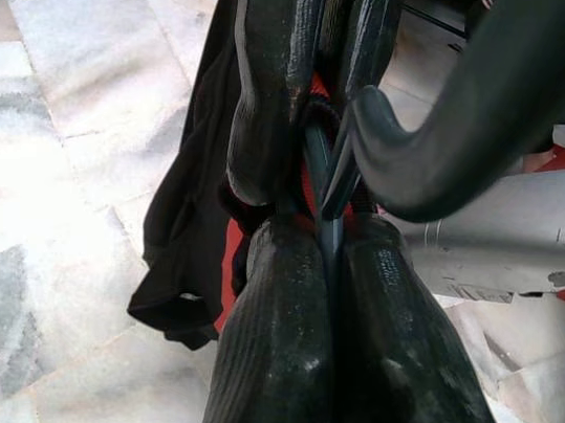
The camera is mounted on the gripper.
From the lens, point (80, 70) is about 983 mm away.
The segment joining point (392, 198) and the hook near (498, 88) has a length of 22 mm.
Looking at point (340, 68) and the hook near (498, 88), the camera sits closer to the hook near (498, 88).
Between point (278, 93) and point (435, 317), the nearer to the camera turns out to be point (435, 317).
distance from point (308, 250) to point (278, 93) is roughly 33 mm
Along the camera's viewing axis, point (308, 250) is 69 mm out.
